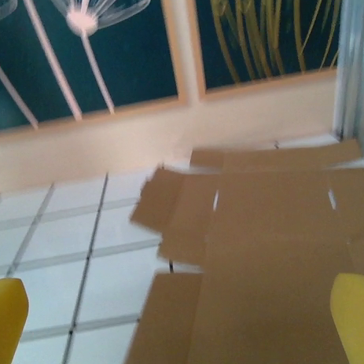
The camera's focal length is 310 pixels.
| the cardboard sheet at (272,245) sideways correction | right by 109 mm |
| forward distance from fingertips along the tool axis to the cardboard sheet at (272,245) | 204 mm |
